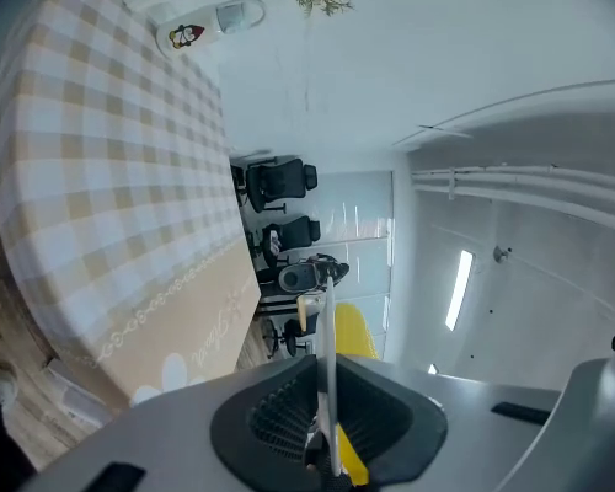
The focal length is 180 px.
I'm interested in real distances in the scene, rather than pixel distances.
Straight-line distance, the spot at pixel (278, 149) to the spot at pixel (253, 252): 1.43 m.
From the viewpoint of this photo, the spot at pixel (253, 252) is 2.66 m away.
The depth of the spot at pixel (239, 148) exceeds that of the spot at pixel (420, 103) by 0.75 m.
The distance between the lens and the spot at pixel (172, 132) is 0.31 m.
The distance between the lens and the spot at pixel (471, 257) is 1.71 m.
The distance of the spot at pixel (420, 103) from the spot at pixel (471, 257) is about 1.78 m.
